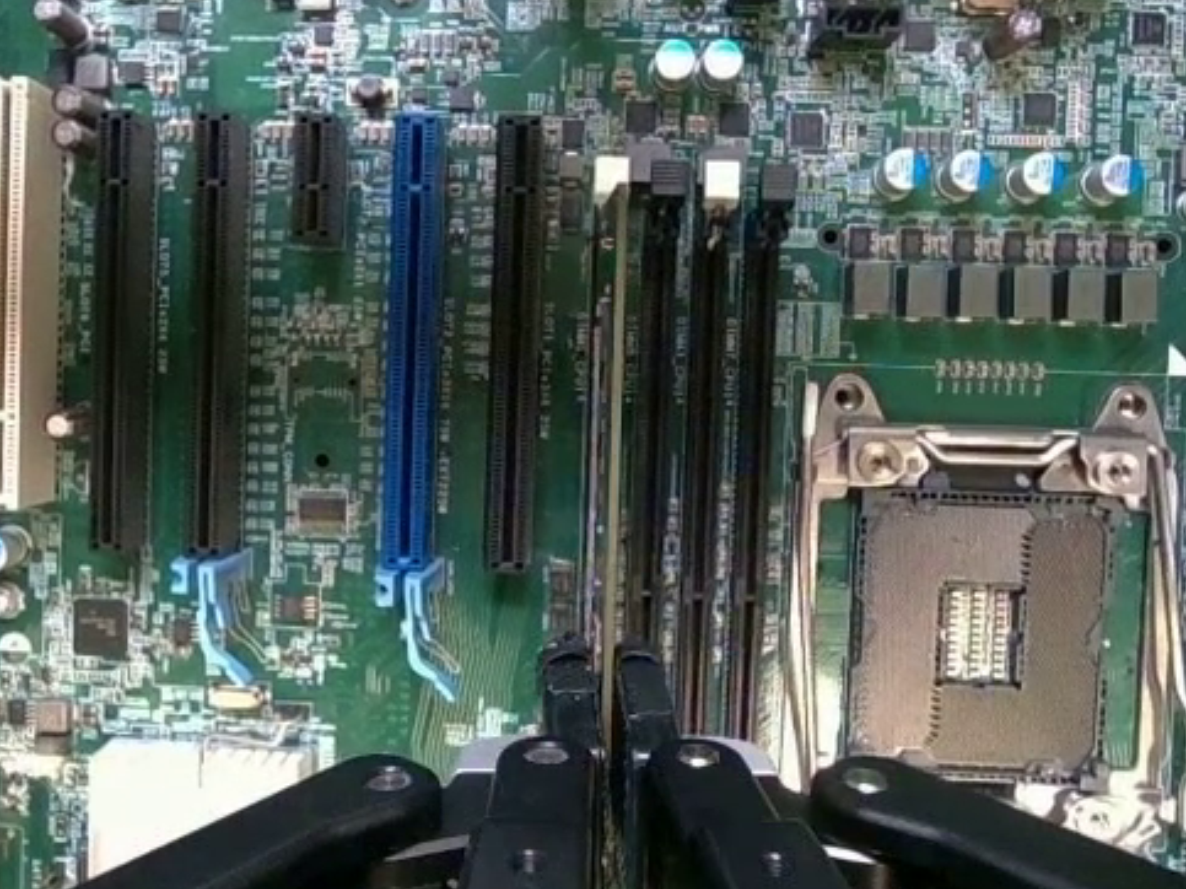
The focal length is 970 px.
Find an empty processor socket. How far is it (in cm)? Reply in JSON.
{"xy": [993, 620], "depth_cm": 19.4}
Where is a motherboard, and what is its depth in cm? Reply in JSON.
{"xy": [327, 421], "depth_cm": 20.2}
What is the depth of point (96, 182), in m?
0.193
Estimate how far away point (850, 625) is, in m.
0.195
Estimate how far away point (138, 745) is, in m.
0.201
